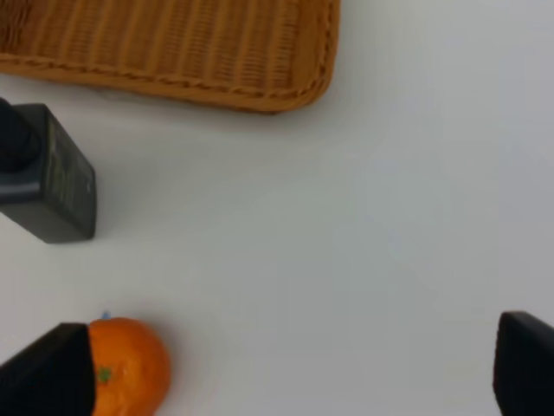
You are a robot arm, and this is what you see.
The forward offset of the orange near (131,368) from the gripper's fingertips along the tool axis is 6 inches.
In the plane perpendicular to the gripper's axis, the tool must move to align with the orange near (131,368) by 4 inches to the left and 5 inches down.
